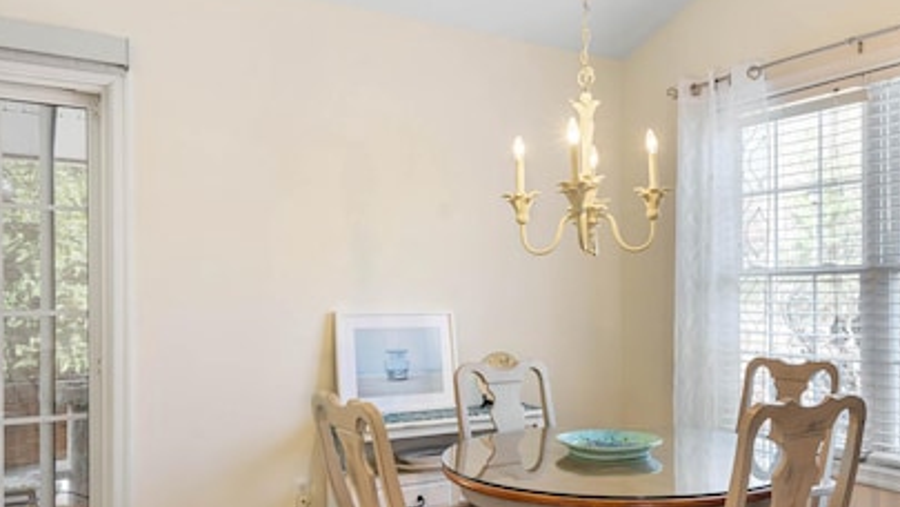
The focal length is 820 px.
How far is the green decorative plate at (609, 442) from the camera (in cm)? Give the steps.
Endpoints: (558, 442), (662, 442)
Real size ≈ 31.6 cm
Size in the image = 662 - 558 = 104 px
Depth = focal length * real size / size in the image = 820 * 31.6 / 104 = 249.2 cm
